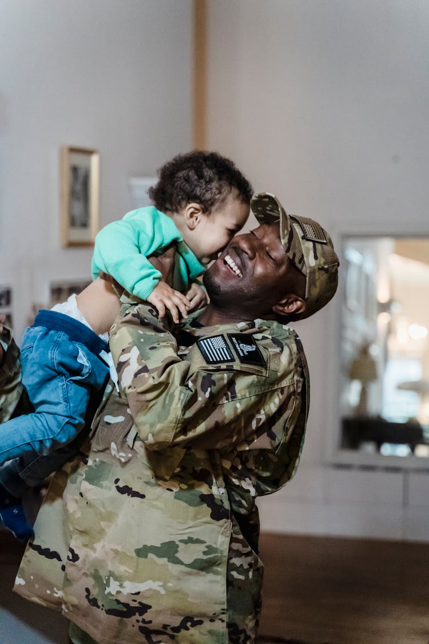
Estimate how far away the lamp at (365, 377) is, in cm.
639.4
